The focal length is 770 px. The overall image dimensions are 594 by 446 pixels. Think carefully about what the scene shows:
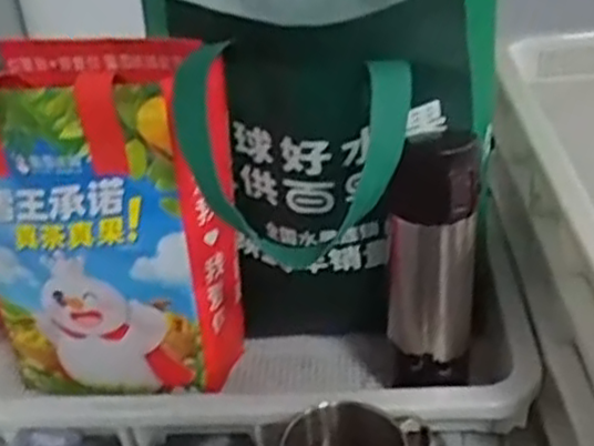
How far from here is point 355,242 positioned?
59.4cm

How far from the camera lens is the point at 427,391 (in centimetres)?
57.3

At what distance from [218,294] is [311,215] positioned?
0.302 ft

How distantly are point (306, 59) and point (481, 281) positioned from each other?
0.283 m

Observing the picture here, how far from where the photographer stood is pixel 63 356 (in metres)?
0.622

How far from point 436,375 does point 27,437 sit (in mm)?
324

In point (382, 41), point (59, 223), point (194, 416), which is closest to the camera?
point (382, 41)

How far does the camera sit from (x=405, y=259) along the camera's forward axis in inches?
21.91

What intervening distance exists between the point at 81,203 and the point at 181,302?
0.102 metres

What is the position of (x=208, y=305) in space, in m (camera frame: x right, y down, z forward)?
(-0.066, 0.062, 0.575)

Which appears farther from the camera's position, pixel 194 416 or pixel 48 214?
pixel 194 416

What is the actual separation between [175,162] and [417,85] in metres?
0.173

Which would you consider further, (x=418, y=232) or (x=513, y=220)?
(x=513, y=220)

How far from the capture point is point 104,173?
51.5 cm

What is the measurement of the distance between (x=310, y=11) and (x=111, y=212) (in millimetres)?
334

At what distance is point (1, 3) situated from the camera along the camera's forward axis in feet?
5.457

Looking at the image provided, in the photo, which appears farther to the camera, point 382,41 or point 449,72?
point 449,72

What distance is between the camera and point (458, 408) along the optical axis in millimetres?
568

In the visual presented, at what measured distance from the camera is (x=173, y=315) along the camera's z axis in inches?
22.51

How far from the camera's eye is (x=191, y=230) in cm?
53.9

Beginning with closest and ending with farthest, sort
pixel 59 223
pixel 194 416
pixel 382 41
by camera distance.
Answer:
pixel 382 41 < pixel 59 223 < pixel 194 416

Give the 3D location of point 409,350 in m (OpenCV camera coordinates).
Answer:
(0.086, 0.097, 0.594)

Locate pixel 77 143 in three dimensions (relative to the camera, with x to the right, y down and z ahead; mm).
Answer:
(-145, -52, 503)
